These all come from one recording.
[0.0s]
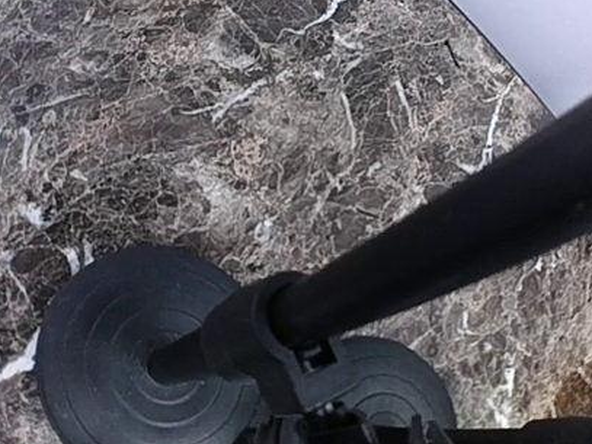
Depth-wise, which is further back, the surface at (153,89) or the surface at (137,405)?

surface at (153,89)

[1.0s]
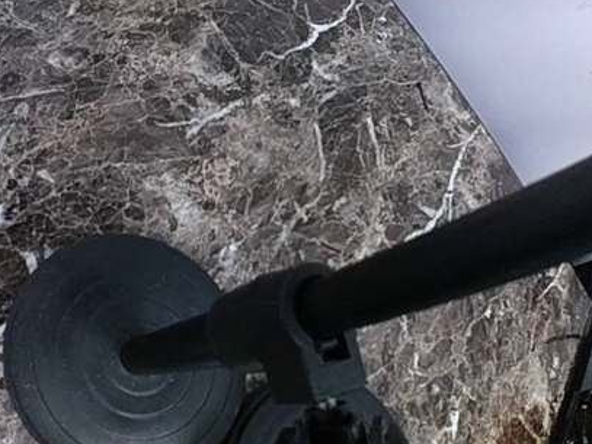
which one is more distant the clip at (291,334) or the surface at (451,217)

surface at (451,217)

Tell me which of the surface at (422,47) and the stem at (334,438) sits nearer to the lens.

stem at (334,438)

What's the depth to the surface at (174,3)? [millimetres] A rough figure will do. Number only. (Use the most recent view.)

290

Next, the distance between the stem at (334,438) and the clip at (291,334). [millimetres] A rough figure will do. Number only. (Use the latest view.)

22

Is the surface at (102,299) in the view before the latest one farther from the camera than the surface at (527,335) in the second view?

No.

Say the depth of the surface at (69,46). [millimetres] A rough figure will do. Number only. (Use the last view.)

241

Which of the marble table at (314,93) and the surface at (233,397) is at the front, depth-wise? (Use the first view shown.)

surface at (233,397)

